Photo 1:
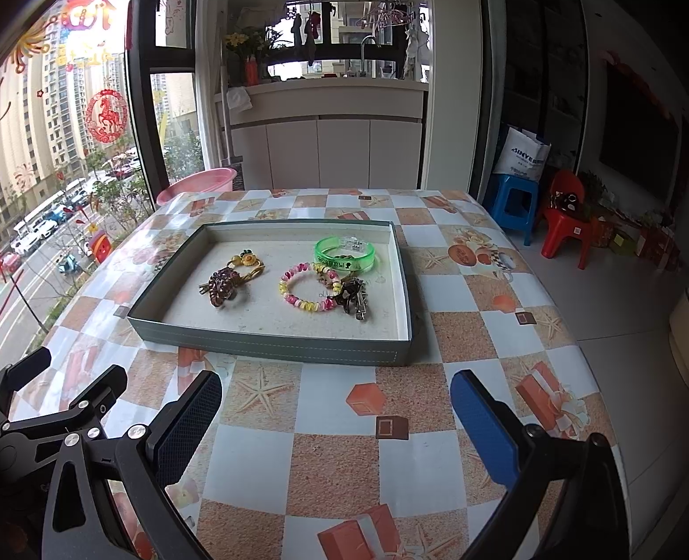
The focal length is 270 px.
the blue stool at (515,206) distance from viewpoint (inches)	57.8
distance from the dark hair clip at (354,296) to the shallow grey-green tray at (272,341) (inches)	4.2
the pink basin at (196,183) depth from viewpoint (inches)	45.9
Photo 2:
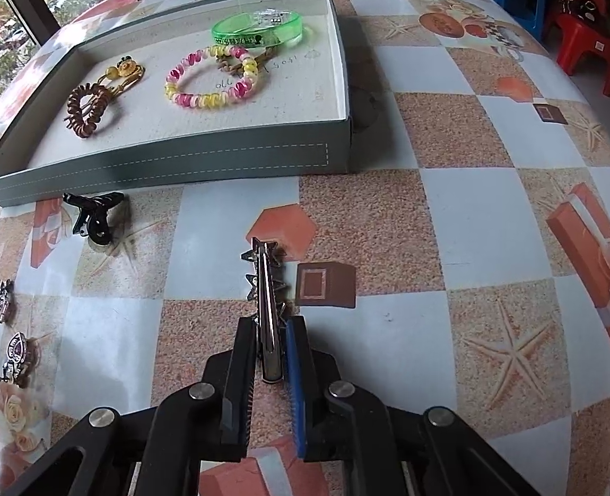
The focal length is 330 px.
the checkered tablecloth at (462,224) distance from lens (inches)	5.7
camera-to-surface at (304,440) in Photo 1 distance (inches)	6.9
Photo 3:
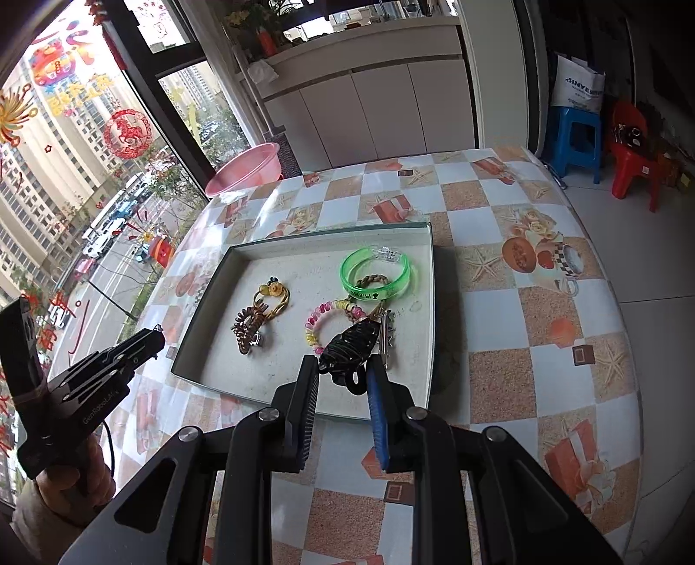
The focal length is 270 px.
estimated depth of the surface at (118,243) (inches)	32.0
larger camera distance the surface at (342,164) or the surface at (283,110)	surface at (342,164)
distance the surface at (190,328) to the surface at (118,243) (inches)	36.5
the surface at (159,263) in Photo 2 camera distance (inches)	5.9
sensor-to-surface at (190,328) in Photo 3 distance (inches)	12.1
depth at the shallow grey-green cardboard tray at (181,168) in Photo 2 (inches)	6.3
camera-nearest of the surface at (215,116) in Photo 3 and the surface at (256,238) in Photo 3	surface at (256,238) in Photo 3
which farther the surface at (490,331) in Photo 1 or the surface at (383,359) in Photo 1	surface at (490,331) in Photo 1
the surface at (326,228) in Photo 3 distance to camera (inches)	15.2
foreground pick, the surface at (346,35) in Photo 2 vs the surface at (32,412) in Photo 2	surface at (32,412) in Photo 2
